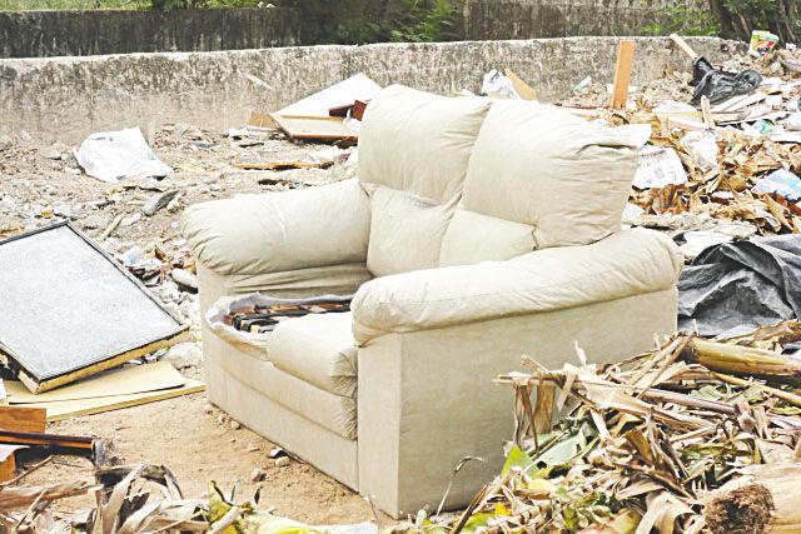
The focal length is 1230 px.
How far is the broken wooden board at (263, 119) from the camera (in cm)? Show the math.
Endpoints: (247, 121), (278, 126)
Real span ≈ 26.8 cm
Apparent span = √((278 - 247)² + (126 - 121)²) = 31 px
Distance = focal length × real span / apparent span = 1230 × 26.8 / 31 = 1063.4 cm
